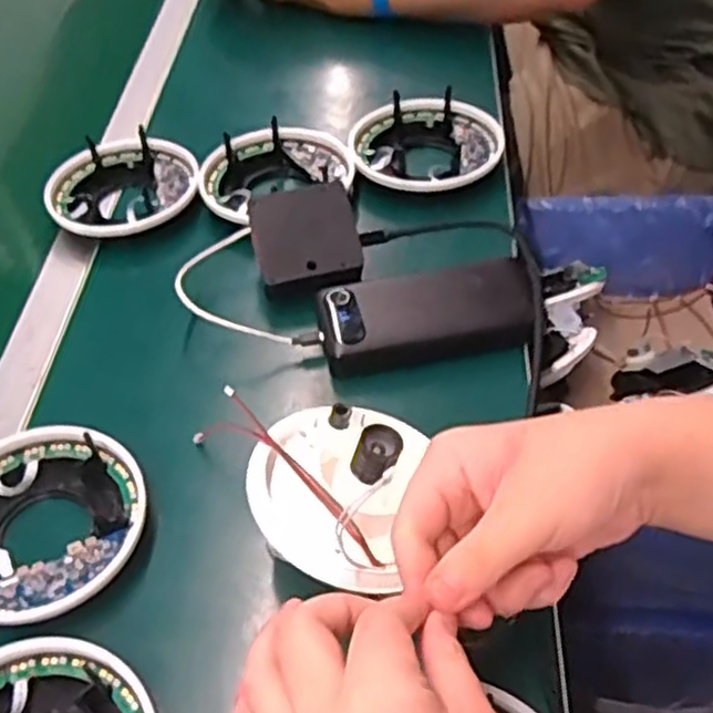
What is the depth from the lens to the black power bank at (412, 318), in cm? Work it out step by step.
Edges: (322, 336), (531, 298)
True size across the view: about 15.4 cm
Apparent size = sqrt((531 - 322)^2 + (336 - 298)^2) = 212 px
Focal length: about 780 px
Depth = focal length * true size / apparent size = 780 * 15.4 / 212 = 56.7 cm
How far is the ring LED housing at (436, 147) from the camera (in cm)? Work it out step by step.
Edges: (347, 145), (504, 137)
True size across the view: about 14.0 cm
Apparent size = sqrt((504 - 347)^2 + (145 - 137)^2) = 157 px
Depth = focal length * true size / apparent size = 780 * 14.0 / 157 = 69.6 cm
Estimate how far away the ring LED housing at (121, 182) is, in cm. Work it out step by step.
Edges: (43, 203), (198, 165)
True size across the view: about 14.1 cm
Apparent size = sqrt((198 - 43)^2 + (203 - 165)^2) = 160 px
Depth = focal length * true size / apparent size = 780 * 14.1 / 160 = 68.7 cm
